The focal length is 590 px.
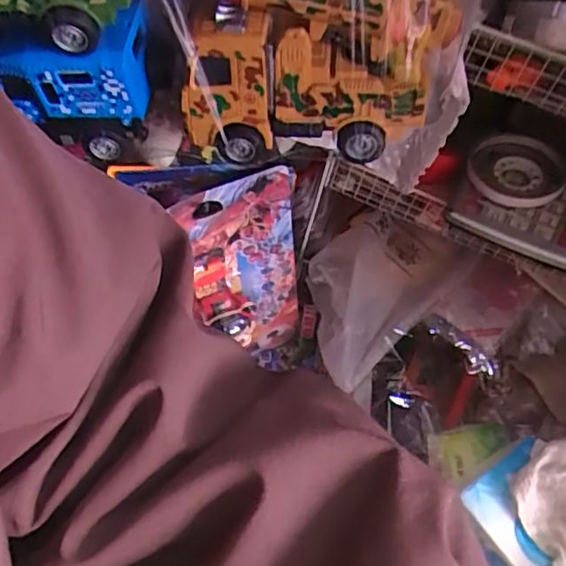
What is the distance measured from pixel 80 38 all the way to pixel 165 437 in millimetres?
215

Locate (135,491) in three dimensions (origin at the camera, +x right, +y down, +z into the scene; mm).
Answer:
(-58, 82, 232)

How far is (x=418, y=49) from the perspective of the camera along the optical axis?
34.1 cm

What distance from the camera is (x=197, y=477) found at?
22.7 cm

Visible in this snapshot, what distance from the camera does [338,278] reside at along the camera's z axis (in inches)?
23.65

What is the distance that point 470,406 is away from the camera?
1.899 ft

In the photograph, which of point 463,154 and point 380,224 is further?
point 380,224

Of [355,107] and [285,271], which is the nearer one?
[355,107]

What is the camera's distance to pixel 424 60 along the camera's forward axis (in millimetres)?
352

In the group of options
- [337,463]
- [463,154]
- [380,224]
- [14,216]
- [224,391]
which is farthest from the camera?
[380,224]

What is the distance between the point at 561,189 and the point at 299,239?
25.2 centimetres

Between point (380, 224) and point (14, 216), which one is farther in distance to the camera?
point (380, 224)

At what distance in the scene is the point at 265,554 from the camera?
216 millimetres

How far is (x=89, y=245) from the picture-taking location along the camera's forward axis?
0.778 feet

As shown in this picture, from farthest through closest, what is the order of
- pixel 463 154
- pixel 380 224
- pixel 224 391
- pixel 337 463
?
pixel 380 224
pixel 463 154
pixel 224 391
pixel 337 463

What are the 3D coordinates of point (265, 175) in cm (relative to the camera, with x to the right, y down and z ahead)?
(-1.3, -8.1, 44.0)

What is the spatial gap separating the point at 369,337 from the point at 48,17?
0.408 m

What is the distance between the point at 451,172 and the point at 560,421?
239 millimetres

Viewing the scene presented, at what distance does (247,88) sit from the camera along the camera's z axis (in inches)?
13.26

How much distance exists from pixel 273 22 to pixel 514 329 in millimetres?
387

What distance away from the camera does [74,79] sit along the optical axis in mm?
332

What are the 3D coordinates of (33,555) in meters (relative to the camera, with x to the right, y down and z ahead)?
(-0.103, 0.113, 0.241)

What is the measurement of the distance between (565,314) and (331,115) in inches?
13.84
